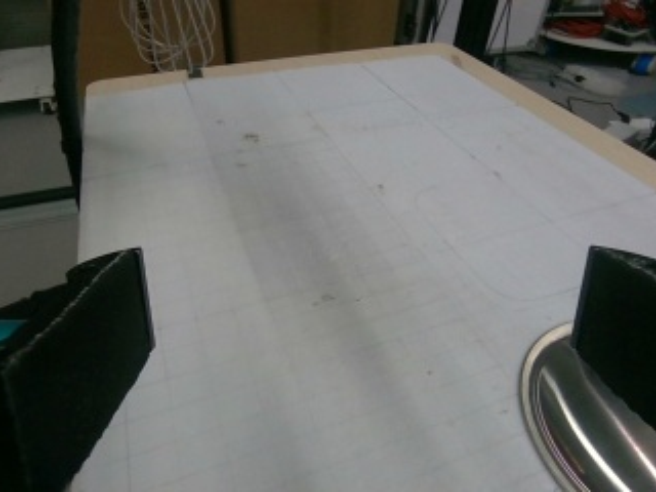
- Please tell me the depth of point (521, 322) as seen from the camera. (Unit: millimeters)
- 297mm from the camera.
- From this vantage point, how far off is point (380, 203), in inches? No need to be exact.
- It's about 15in away.
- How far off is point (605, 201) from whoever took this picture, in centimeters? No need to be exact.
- Approximately 41cm.
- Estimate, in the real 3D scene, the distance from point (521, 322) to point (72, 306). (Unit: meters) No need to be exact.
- I get 0.29m.
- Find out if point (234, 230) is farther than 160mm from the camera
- Yes.
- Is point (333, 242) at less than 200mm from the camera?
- No.
